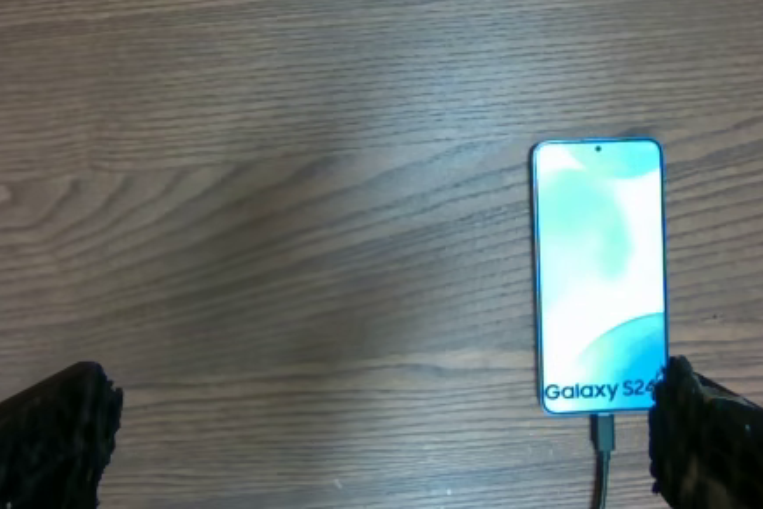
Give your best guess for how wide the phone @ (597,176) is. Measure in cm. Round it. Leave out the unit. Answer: 7
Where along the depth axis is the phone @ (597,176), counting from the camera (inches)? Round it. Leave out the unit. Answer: 13
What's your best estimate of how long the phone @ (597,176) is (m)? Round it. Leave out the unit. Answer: 0.16
